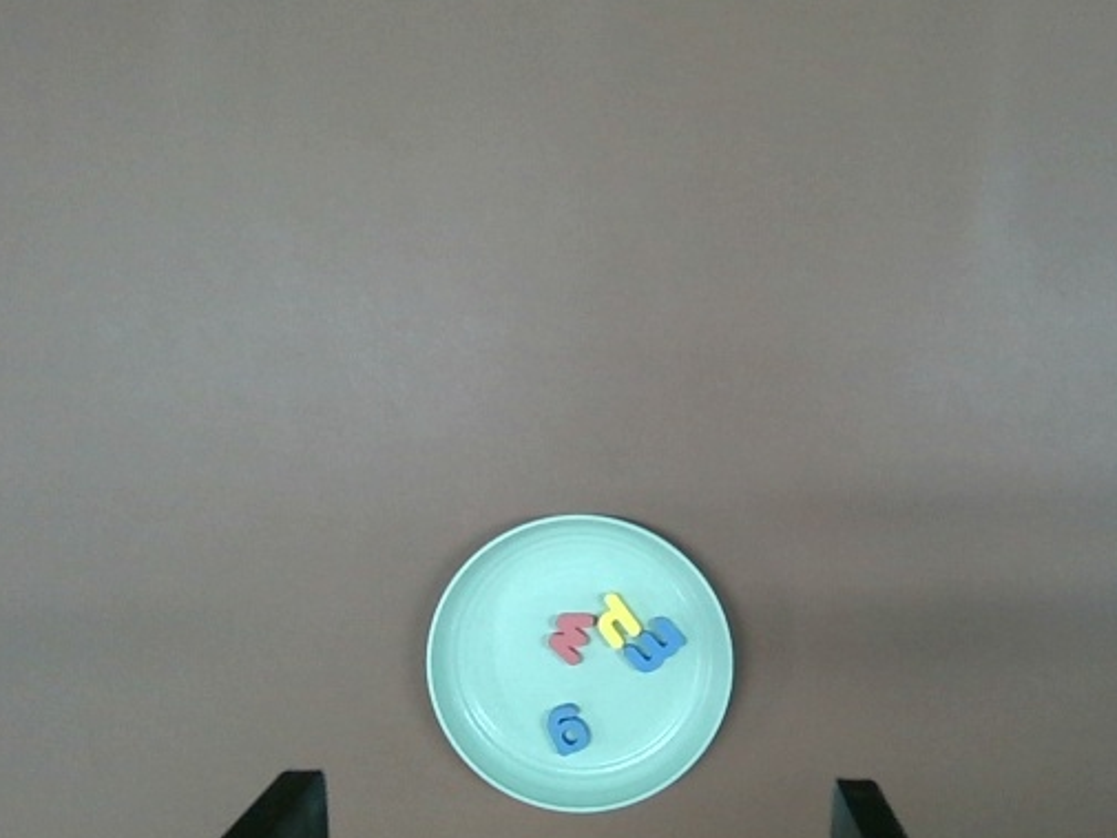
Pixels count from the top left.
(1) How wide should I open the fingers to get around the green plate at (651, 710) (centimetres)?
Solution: 19.8
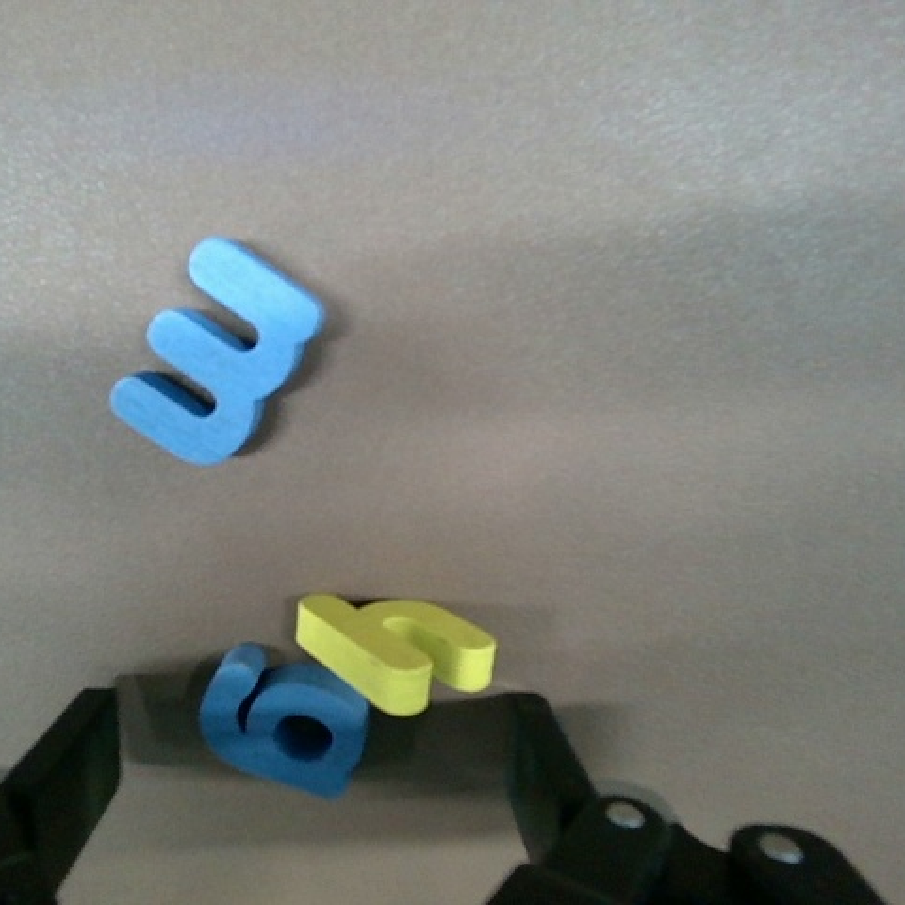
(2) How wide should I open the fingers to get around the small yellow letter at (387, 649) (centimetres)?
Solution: 3.3
